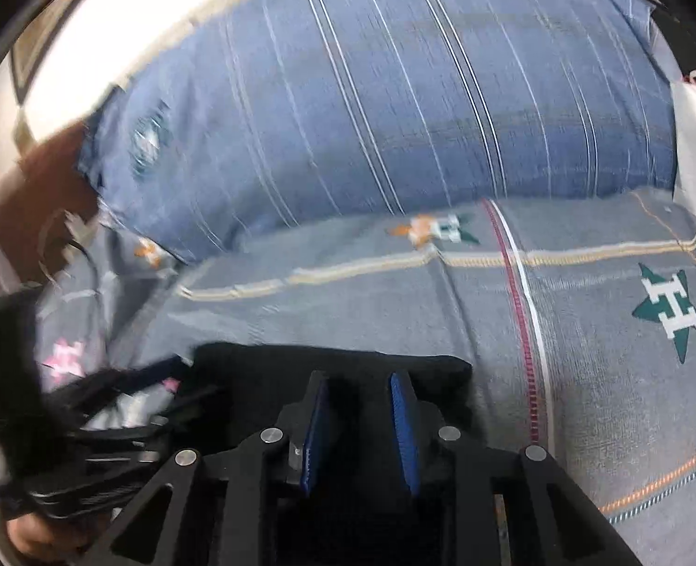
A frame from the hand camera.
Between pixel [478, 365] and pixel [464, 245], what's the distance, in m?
0.139 meters

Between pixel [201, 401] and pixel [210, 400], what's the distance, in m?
0.006 meters

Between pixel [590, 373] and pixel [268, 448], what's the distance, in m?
0.195 meters

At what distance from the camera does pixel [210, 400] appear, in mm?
145 millimeters

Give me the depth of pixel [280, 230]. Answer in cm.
44.5 centimeters

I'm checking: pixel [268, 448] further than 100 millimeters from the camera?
no

